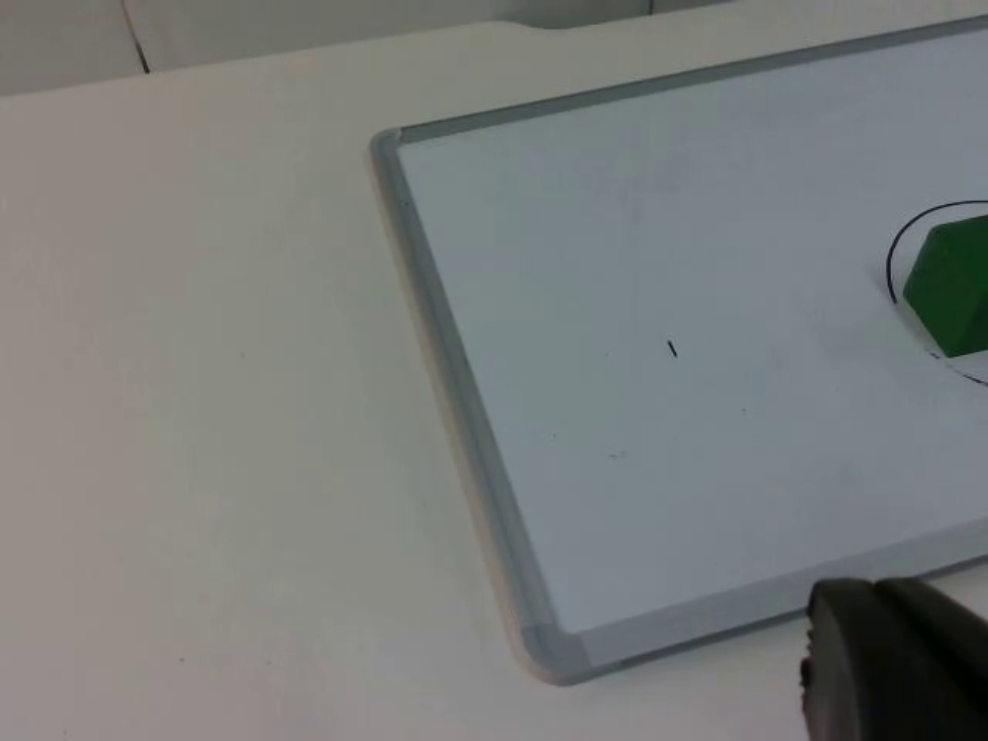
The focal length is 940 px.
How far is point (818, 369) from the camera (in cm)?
49.4
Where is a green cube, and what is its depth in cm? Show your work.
Pixel: (945, 292)
Edge pixels: (945, 224), (945, 354)
Span in the image = 354 - 224 = 130 px
Real span ~ 6.7 cm
Distance from the camera = focal length * real span / span in the image = 940 * 6.7 / 130 = 48.4 cm
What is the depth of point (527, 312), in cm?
52.5
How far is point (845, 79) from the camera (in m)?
0.662
